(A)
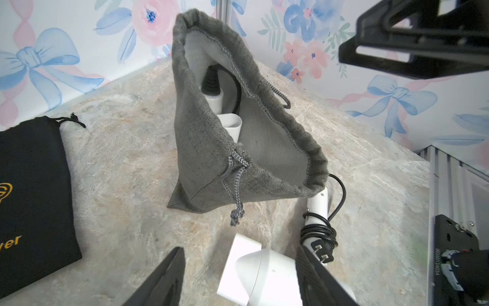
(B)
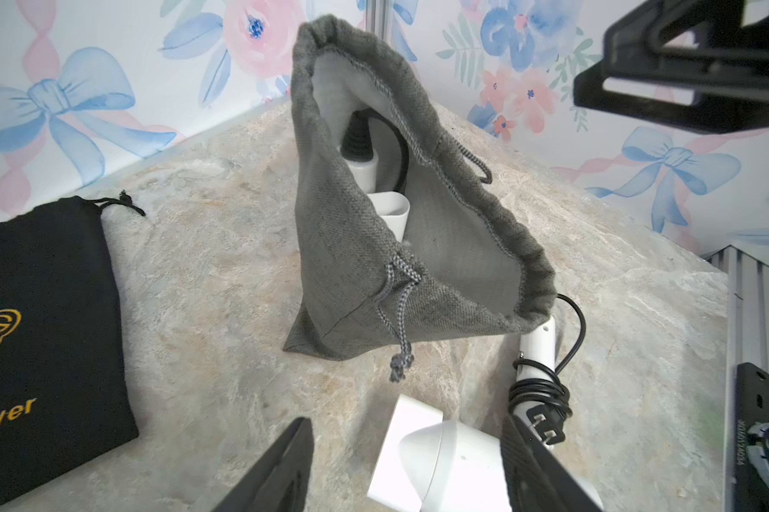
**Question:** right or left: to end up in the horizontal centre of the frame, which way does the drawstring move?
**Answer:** Right

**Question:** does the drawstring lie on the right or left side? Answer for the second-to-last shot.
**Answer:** Left

